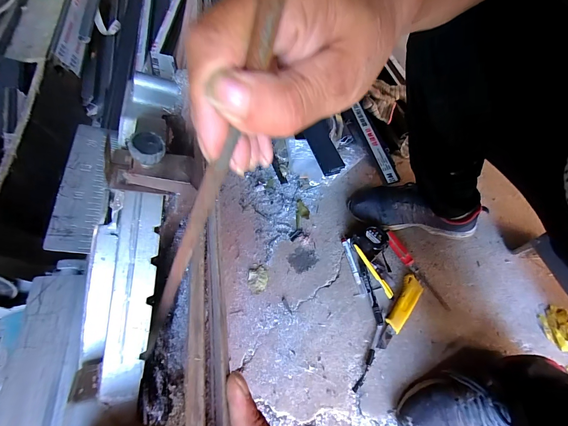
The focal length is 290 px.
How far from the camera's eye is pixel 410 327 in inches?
22.45

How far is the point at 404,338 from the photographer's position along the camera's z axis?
1.823 feet

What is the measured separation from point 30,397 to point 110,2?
1.245 meters

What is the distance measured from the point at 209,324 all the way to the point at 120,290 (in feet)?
0.231

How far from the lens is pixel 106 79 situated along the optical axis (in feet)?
2.573

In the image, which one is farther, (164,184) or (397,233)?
(397,233)

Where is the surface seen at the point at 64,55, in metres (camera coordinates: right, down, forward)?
(-0.518, -0.371, 0.683)

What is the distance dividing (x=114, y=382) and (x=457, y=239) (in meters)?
0.699

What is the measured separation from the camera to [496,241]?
2.217 feet

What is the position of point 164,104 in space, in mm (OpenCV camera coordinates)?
(-165, -150, 400)

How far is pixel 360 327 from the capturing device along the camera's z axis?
1.870ft

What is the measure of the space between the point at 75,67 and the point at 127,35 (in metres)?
0.298

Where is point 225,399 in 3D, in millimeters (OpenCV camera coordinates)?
(-39, 124, 192)

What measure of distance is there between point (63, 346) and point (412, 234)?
65.6 cm

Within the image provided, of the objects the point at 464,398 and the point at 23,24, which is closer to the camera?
the point at 464,398

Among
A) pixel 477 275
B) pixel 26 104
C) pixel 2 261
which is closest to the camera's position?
pixel 2 261

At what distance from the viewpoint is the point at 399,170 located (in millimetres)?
768

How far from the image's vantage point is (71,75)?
0.696 meters

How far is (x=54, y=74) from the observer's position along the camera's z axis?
665 millimetres

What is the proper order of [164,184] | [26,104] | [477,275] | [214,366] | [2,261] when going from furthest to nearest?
[477,275] → [26,104] → [2,261] → [164,184] → [214,366]

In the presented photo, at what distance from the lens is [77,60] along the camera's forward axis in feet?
2.322

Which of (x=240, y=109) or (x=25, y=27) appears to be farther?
(x=25, y=27)

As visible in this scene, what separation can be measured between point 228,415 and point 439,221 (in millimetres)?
580
